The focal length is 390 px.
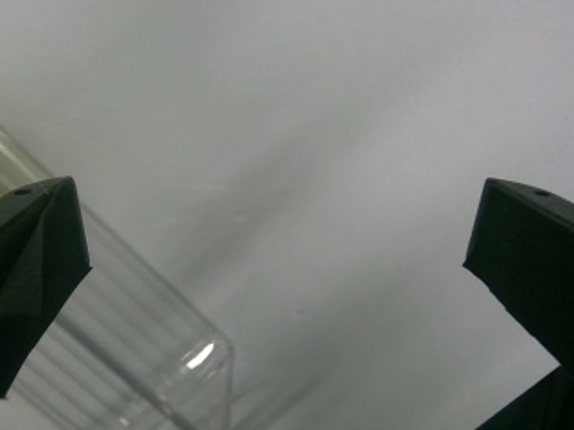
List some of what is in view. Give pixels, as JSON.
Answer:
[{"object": "clear plastic tray", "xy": [131, 332]}]

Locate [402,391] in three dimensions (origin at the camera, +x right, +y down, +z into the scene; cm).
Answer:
(5.9, 9.1, 20.4)

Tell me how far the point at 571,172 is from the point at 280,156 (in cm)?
13.7

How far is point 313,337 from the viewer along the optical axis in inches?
7.63

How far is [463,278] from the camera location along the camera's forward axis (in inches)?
7.69

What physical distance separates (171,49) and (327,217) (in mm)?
101

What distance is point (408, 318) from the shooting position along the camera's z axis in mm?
196

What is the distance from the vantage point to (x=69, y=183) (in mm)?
80

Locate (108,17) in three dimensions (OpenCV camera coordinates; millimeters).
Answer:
(-75, -84, 159)

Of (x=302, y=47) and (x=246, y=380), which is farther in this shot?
(x=246, y=380)

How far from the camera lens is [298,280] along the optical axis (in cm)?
18.8

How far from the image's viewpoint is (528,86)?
0.593 ft

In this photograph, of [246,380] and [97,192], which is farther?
[246,380]

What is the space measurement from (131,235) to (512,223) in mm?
150

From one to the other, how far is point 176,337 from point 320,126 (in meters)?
0.122

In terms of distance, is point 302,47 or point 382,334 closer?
point 302,47

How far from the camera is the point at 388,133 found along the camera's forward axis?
0.587ft

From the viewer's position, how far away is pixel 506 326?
202 mm
